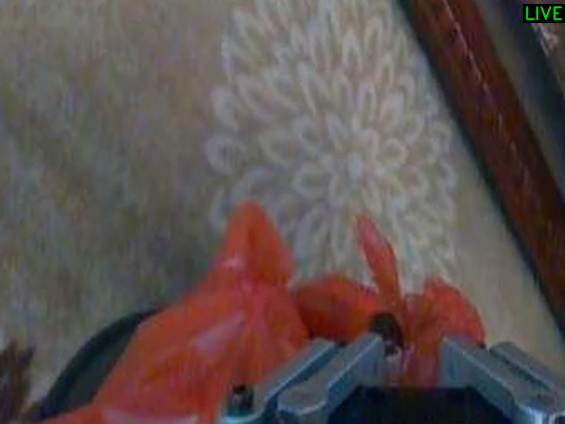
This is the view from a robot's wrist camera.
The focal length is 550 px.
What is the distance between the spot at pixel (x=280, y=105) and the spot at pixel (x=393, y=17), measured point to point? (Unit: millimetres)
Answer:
roughly 259 mm
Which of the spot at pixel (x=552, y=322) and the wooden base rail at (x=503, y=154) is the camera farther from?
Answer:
the spot at pixel (x=552, y=322)
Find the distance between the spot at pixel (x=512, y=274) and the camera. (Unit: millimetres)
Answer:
roughly 929 mm
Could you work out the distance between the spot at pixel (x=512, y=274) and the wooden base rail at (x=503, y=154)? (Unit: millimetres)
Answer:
roughly 222 mm
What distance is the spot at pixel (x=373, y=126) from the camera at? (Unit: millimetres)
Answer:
roughly 791 mm
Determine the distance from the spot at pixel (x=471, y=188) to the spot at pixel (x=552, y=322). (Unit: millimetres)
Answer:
roughly 278 mm
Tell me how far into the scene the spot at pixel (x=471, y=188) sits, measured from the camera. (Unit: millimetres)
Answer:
roughly 897 mm
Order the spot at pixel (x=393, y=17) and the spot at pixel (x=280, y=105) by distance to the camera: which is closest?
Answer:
the spot at pixel (x=280, y=105)
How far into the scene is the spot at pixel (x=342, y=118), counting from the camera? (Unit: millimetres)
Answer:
roughly 762 mm
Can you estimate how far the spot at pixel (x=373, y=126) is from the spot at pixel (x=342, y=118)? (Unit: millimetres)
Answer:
roughly 56 mm
